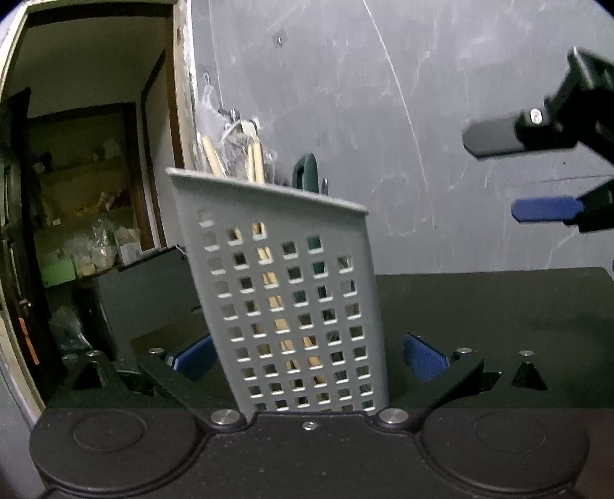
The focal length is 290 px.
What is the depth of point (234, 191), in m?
0.105
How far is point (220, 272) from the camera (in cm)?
11.1
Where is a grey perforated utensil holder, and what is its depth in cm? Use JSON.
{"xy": [292, 299], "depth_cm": 11.2}
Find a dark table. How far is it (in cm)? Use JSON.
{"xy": [499, 307], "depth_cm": 29.0}
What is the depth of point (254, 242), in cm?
10.8
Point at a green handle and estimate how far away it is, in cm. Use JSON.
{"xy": [307, 171], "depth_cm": 17.3}
